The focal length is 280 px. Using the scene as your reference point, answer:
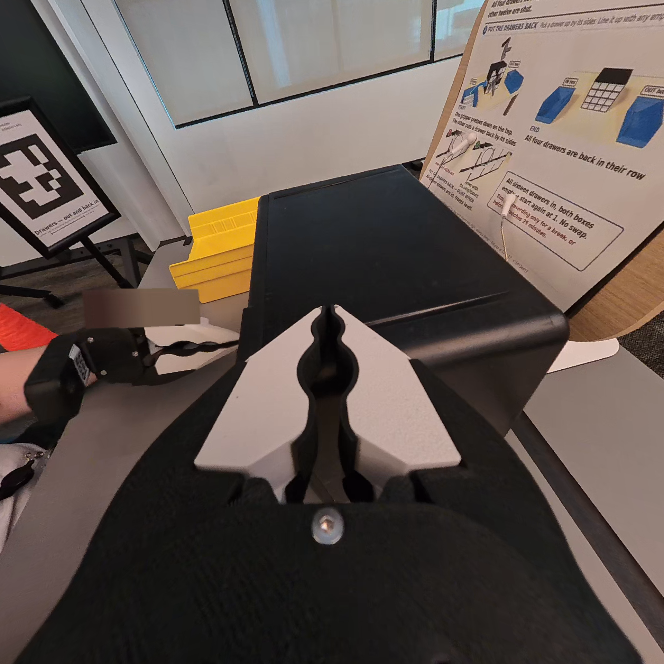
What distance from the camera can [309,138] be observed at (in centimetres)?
252.2

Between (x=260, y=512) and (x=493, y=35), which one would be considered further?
(x=493, y=35)

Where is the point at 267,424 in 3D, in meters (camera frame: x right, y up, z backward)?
(-0.017, -0.024, -0.074)

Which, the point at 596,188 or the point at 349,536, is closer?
the point at 349,536

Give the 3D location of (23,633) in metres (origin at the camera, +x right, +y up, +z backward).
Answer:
(-0.281, -0.275, -0.254)

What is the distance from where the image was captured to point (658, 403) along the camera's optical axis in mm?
292

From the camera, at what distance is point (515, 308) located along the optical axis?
0.139 meters

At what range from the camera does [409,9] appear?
214.8cm

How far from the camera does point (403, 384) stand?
86 mm

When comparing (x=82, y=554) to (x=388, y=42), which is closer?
(x=82, y=554)

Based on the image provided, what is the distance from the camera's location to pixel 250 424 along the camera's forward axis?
0.241 ft

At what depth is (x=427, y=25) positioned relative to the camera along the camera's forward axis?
2226 millimetres

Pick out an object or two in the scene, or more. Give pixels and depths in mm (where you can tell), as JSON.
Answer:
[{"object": "instruction board", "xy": [556, 144], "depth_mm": 224}, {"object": "yellow bin", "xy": [219, 251]}, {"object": "stand", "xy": [43, 180], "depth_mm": 733}, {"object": "grey table", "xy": [592, 431], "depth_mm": 286}]

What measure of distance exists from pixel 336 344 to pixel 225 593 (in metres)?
0.101

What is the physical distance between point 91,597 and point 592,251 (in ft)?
0.954

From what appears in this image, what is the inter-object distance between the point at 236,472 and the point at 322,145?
3.072 m

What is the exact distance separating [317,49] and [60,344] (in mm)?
2956

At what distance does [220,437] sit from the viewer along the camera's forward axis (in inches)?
2.76
